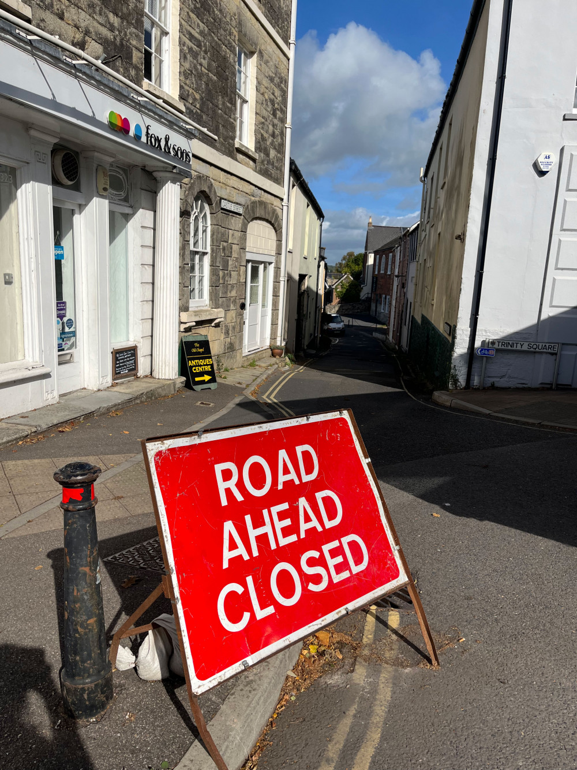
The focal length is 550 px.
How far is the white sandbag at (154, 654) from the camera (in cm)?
290.8
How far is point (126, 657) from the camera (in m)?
2.98
